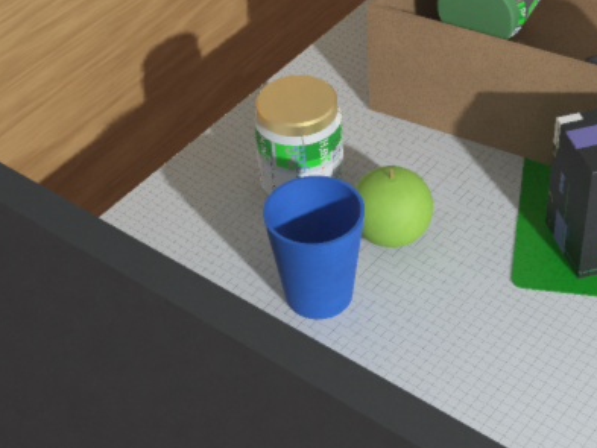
the jar seen at [298, 131] depth estimate - 107.5 cm
the cup seen at [315, 219] depth (from camera) - 104.5 cm
pixel [357, 97] camera range - 124.0 cm
the cup seen at [315, 219] / the jar seen at [298, 131] distance - 8.1 cm
pixel [386, 242] depth estimate - 106.7 cm
pixel [532, 37] z distance from camera - 128.8 cm
pixel [547, 278] ↔ pixel [479, 307] distance - 6.5 cm
